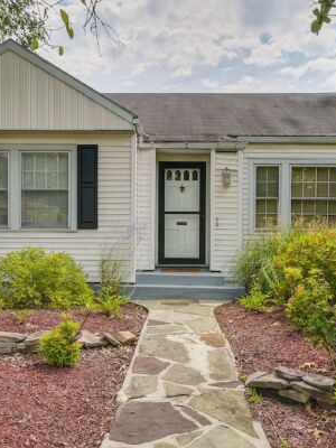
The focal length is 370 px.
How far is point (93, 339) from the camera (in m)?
3.943
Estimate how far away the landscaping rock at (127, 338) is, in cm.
409.2
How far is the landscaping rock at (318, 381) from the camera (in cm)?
274.5
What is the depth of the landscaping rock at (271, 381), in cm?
293.2
